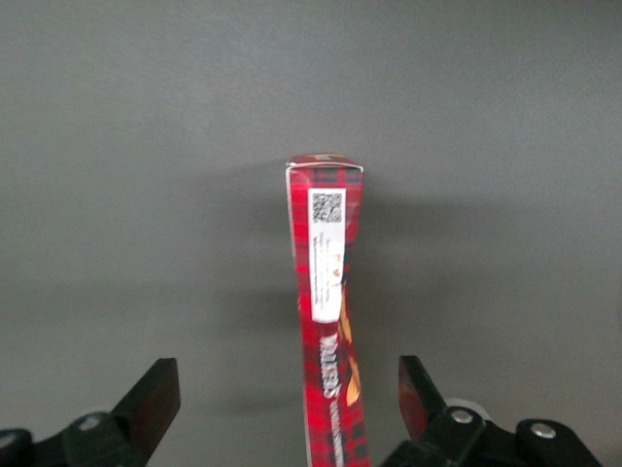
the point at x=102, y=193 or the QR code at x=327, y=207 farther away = The point at x=102, y=193.
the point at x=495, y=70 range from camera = 28 cm.
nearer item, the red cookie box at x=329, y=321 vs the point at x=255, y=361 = The red cookie box at x=329, y=321.
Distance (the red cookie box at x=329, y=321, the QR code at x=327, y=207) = 6 cm.
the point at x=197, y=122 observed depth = 28 cm.
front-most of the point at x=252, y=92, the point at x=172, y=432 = The point at x=252, y=92.
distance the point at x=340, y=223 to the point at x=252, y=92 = 14 cm.
